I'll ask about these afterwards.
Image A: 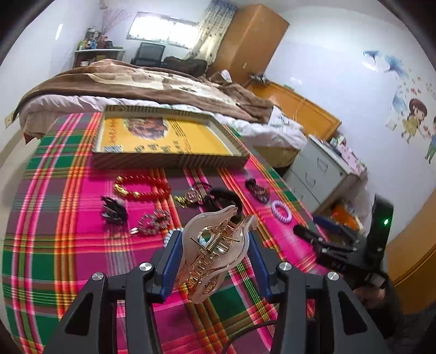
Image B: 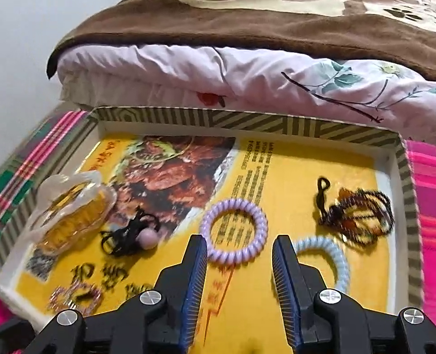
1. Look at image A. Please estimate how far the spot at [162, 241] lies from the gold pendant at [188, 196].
approximately 83 millimeters
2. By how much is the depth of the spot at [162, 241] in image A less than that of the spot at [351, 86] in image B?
230 millimeters
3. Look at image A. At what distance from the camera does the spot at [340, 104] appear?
approximately 1104 millimeters
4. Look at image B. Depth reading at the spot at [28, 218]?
approximately 228 millimeters
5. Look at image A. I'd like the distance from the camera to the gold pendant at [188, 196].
approximately 246 millimeters
